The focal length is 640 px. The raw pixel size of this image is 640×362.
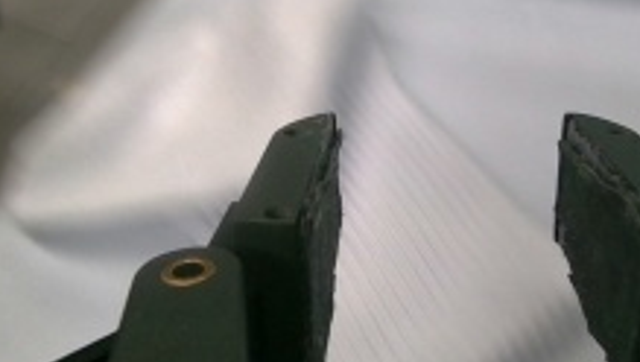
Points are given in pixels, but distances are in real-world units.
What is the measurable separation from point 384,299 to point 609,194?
89 mm

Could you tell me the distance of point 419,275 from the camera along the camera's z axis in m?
0.160

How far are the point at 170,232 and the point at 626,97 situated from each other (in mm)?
139

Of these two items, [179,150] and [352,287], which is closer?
[352,287]

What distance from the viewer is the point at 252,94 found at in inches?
8.78

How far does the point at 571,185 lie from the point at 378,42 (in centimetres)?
13.1

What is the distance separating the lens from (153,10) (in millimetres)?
275

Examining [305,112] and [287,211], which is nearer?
[287,211]

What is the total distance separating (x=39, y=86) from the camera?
0.274 m

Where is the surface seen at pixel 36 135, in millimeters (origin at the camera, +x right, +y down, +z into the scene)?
(-106, -18, 255)

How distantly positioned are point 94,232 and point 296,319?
153mm

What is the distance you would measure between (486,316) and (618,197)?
7.7 centimetres

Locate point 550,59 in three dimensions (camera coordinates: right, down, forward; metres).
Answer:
(0.069, -0.036, 0.179)

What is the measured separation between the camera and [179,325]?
0.066 m

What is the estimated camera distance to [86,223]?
219mm

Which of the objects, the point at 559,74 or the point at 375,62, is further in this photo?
the point at 375,62

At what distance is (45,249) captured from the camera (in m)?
0.219

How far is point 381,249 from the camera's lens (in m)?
0.168

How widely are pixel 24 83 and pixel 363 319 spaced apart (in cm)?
19.4

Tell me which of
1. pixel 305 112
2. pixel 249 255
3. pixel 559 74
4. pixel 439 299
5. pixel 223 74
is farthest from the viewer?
pixel 223 74

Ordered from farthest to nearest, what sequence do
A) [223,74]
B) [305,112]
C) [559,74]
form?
[223,74] → [305,112] → [559,74]

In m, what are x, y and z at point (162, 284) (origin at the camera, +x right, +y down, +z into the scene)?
(-0.017, 0.011, 0.072)

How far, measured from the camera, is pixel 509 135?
171 millimetres
